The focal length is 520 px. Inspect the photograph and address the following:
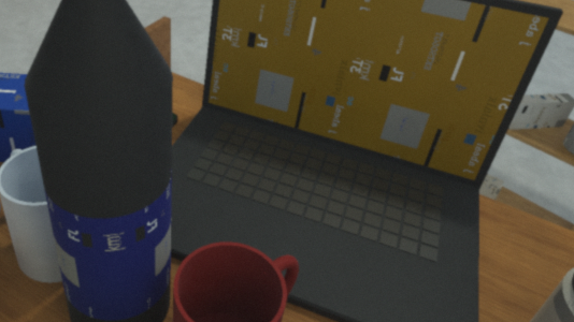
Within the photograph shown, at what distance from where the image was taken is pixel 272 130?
0.644 meters

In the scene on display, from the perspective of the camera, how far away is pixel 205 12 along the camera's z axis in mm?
2569

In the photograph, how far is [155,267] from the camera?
38.1 cm

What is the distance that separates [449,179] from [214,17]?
328 mm

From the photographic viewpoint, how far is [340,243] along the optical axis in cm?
52.6

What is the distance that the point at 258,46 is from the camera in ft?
1.955

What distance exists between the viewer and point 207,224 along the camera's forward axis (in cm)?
51.5

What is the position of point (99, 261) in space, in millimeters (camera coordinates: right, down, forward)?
(-128, 69, 344)

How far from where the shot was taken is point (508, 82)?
548 mm

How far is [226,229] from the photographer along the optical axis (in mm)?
515

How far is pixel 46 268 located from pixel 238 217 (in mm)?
188

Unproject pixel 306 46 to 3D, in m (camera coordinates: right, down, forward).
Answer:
(0.021, -0.128, 0.581)

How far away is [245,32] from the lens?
1.937 feet

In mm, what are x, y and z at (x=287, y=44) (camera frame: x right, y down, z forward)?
(0, -132, 585)
